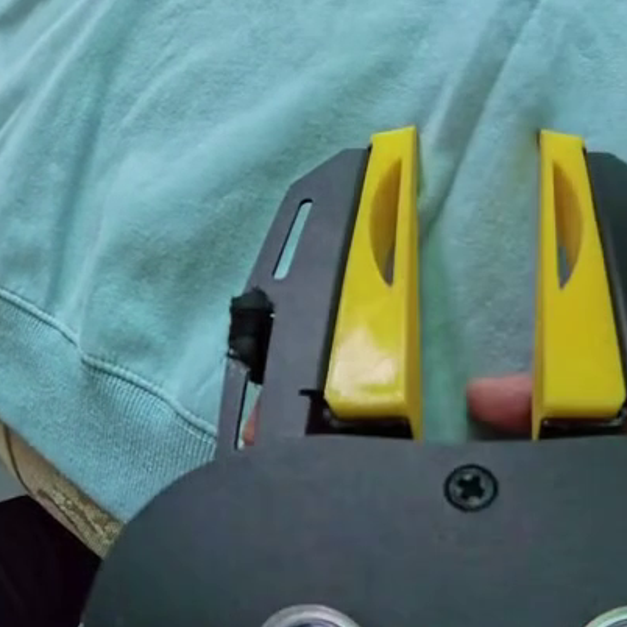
<question>Depth of the point at (283, 166) from the viewer? Use a full sentence.</question>
<answer>The camera is separated from the point at (283, 166) by 172 millimeters.</answer>
<question>Depth of the point at (147, 248) from the viewer? Use a full sentence.</question>
<answer>The distance from the camera to the point at (147, 248) is 187 millimeters.</answer>
<question>Let me check the distance from the point at (147, 248) to the point at (136, 89). Use a full sentence.</question>
<answer>Measured point to point, the point at (147, 248) and the point at (136, 89) are 88 millimeters apart.</answer>
<question>the point at (303, 67) vs the point at (136, 89), which is further away
Use a full sentence.</question>
<answer>Of the point at (303, 67) and the point at (136, 89), the more distant from the viewpoint is the point at (136, 89).</answer>
<question>Is the point at (515, 276) or the point at (245, 130) the nearer one? Use a full sentence.</question>
<answer>Checking the point at (515, 276) against the point at (245, 130), the one with less depth is the point at (515, 276).</answer>
<question>Depth estimate for the point at (216, 306), please. Use a full sentence.</question>
<answer>In this image, the depth of the point at (216, 306) is roughly 174 millimeters.</answer>
<question>distance from the point at (216, 306) to the point at (303, 67)? Use a full sentence.</question>
<answer>In the real scene, the point at (216, 306) and the point at (303, 67) are separated by 107 millimeters, point to point.</answer>
<question>How far is the point at (515, 276) to the point at (245, 130)? Use a full sentence.</question>
<answer>A straight line from the point at (515, 276) to the point at (245, 130) would be 127 millimeters long.</answer>
